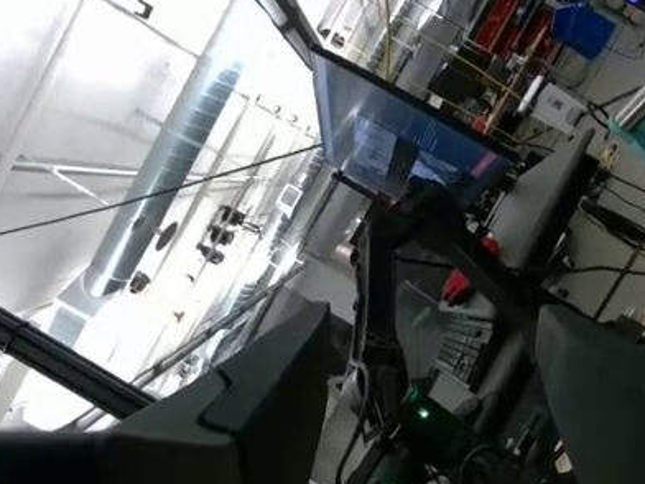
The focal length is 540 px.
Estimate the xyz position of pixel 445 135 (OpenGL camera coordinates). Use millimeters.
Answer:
(231, 199, -986)

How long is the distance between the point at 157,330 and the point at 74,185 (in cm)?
139.0

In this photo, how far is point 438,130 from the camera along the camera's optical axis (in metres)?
0.989

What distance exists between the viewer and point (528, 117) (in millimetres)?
4761

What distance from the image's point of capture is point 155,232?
3875mm

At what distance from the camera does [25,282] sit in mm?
3420

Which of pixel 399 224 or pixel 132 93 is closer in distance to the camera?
pixel 399 224

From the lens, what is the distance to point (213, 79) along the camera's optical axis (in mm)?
3785

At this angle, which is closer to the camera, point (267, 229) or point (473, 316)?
point (473, 316)

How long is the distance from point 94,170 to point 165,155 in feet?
1.506

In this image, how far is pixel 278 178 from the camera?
4801 millimetres

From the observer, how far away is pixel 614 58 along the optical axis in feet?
17.297

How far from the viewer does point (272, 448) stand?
0.072 m

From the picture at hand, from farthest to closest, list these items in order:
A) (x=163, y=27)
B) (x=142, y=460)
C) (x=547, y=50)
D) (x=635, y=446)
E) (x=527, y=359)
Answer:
(x=547, y=50)
(x=163, y=27)
(x=527, y=359)
(x=635, y=446)
(x=142, y=460)

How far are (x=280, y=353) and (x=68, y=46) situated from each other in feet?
10.179

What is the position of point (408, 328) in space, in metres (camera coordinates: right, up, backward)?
(0.283, -0.279, -1.724)

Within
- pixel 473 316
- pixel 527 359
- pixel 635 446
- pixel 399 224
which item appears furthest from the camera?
pixel 473 316

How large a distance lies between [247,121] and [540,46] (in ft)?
9.030

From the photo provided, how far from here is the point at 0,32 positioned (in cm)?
251.4

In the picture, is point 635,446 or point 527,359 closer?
point 635,446

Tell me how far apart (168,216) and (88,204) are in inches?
23.65

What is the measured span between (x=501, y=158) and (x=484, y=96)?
408.0 centimetres

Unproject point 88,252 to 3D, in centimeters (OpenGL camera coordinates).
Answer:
(-156.4, -7.1, -382.5)
